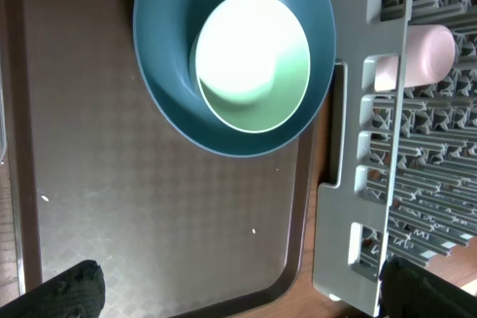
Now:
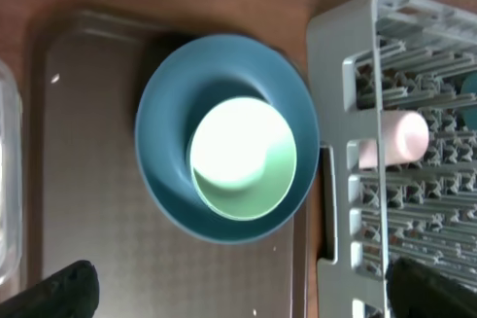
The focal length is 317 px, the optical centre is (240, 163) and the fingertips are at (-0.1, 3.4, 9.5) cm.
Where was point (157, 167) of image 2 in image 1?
[158, 71]
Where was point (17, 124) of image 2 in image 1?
out of view
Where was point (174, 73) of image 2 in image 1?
out of view
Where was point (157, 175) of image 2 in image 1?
[158, 80]
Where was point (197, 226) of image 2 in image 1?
[202, 137]
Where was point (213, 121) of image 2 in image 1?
[220, 19]
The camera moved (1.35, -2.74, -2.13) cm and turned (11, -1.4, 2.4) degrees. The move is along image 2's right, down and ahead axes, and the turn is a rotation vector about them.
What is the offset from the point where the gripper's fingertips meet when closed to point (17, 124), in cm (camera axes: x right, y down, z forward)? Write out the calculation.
Same point in image 1: out of view, so can't triangulate
Depth ≈ 25.4 cm
Right of the camera ≈ -18.2 cm
Down from the camera ≈ -3.2 cm
From the fingertips = (right, down, depth) − fingertips = (-18.2, -3.2, 25.4) − (-0.1, 3.4, 9.5) = (-18.1, -6.6, 15.9) cm
Between the fingers? no
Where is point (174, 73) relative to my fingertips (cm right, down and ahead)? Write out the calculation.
Same point in image 1: out of view, so can't triangulate
Depth ≈ 29.9 cm
Right of the camera = (x − centre x) × depth ÷ focal length = (174 − 240) × 29.9 ÷ 317 = -6.2 cm
Down from the camera = (y − centre y) × depth ÷ focal length = (73 − 163) × 29.9 ÷ 317 = -8.5 cm
From the fingertips = (right, down, depth) − fingertips = (-6.2, -8.5, 29.9) − (-0.1, 3.4, 9.5) = (-6.1, -11.9, 20.4) cm
Between the fingers? no
